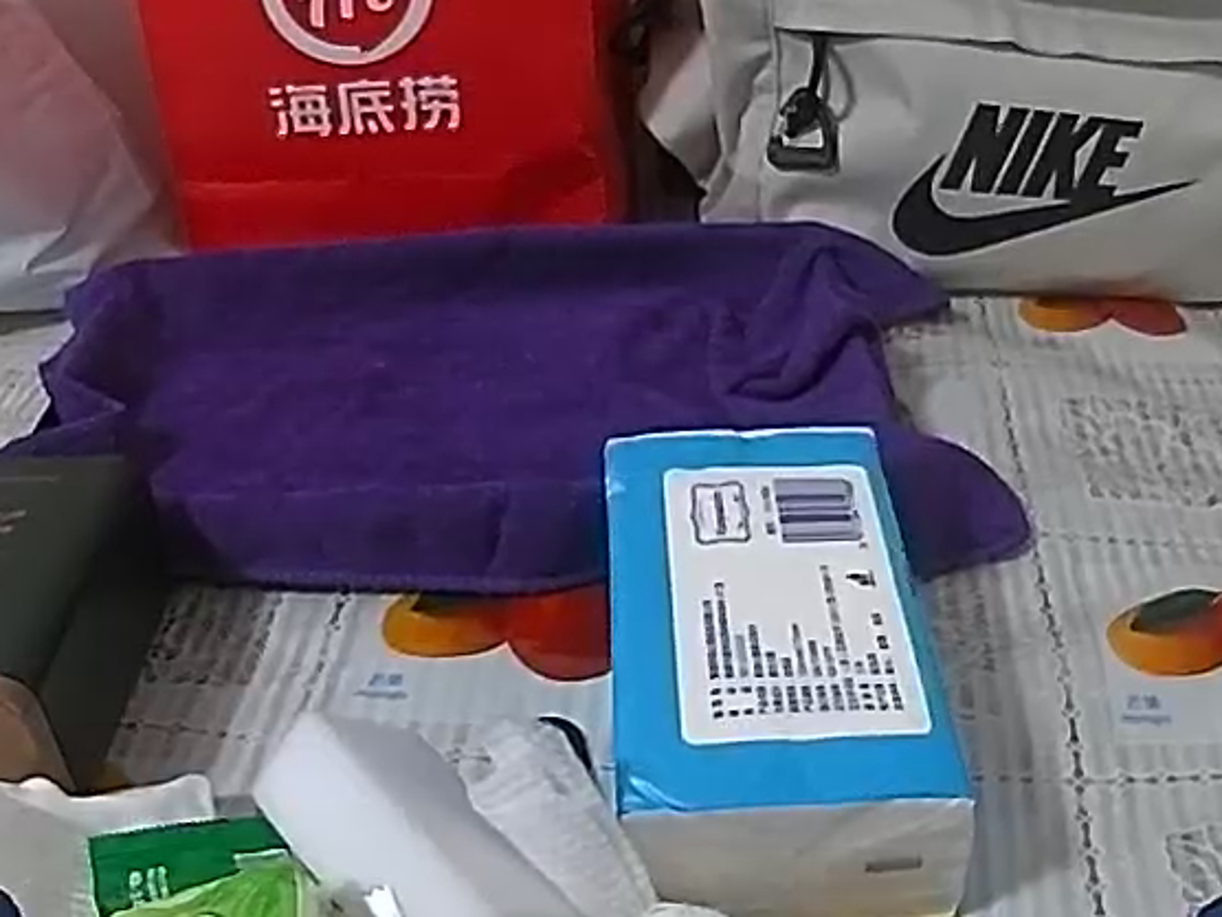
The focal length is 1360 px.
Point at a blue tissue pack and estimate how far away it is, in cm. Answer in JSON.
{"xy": [779, 656], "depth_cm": 35.4}
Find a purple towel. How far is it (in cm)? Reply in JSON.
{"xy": [471, 370], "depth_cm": 58.5}
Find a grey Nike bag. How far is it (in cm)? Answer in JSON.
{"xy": [1020, 106], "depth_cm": 57.4}
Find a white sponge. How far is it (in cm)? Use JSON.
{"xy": [409, 843], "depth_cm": 30.7}
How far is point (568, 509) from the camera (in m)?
0.455
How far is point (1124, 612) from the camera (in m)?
0.441
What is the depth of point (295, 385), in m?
0.583
